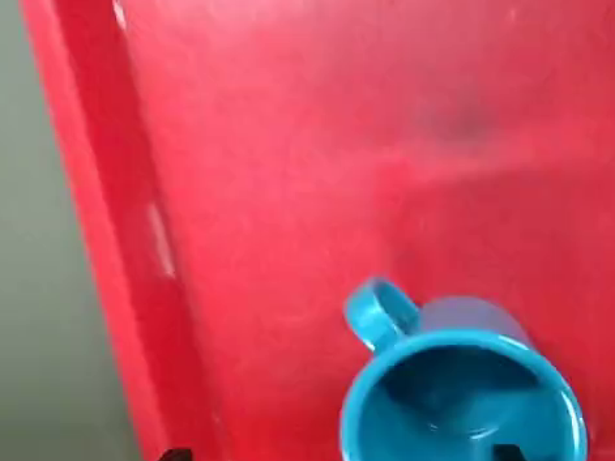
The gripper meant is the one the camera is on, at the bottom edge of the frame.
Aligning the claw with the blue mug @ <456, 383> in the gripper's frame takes 0.04 meters right and 0.00 meters up.
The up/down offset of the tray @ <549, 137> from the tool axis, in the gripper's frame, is 0.10 meters up.
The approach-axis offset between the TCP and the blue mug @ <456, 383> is 0.06 meters.
